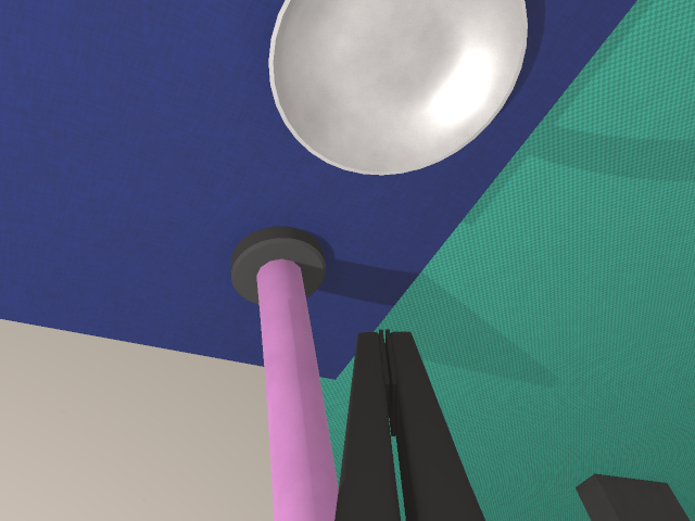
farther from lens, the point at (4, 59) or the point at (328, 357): The point at (328, 357).
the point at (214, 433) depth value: 72.6 centimetres.
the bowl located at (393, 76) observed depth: 45.3 centimetres.
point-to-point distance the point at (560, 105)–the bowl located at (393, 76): 106.5 centimetres.
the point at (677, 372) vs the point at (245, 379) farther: The point at (677, 372).
